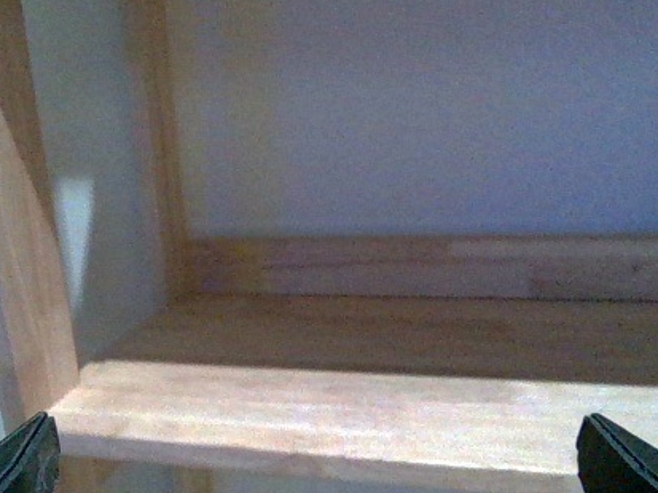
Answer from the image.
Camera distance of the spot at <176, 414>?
0.378 metres or so.
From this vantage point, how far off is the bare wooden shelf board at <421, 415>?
Roughly 0.380 metres from the viewpoint.
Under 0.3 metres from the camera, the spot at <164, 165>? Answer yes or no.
No
